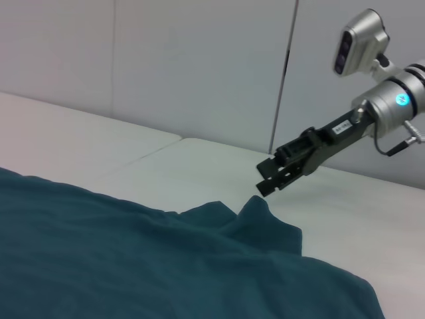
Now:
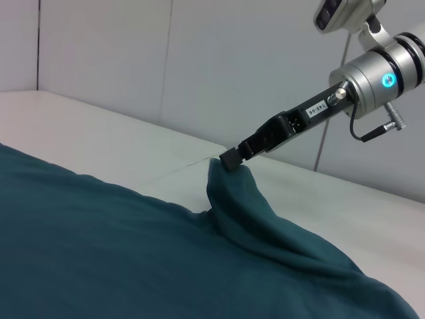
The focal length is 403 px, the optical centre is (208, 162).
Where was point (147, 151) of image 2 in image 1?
[100, 145]
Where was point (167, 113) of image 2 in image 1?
[120, 105]
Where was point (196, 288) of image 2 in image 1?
[151, 284]
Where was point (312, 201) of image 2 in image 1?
hidden
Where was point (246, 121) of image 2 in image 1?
[200, 108]
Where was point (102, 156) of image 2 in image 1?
[51, 154]
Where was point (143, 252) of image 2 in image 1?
[95, 253]
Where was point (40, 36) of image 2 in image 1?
out of view
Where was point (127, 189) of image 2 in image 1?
[77, 188]
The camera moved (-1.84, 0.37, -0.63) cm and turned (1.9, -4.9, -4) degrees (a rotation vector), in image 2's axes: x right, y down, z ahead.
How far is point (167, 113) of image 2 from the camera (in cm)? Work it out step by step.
Match in image 1: (120, 105)
Lens distortion: small
With the camera's turn undone = (120, 105) rotated by (-1.9, 4.9, 4) degrees = (159, 115)
Parallax in x = 159 - 167 = -8 px, too small to triangulate
Estimated depth ≈ 95.6 cm
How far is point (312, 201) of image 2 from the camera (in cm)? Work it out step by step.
Match in image 1: hidden, so can't triangulate
Estimated depth ≈ 66.2 cm
